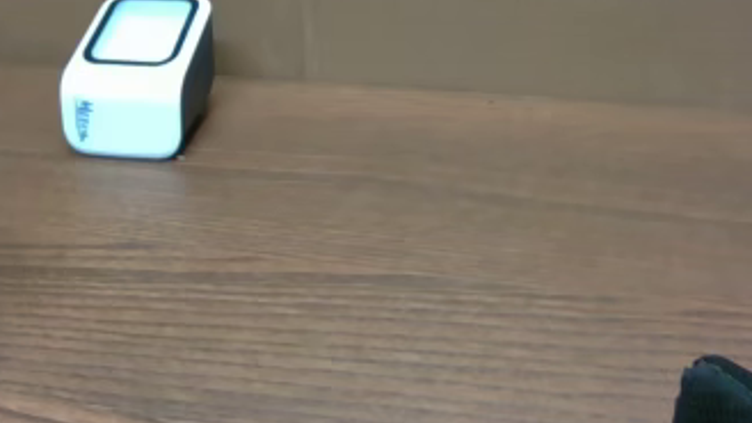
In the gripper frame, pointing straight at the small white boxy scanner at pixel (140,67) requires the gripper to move down.
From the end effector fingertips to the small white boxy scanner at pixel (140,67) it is 18 inches.
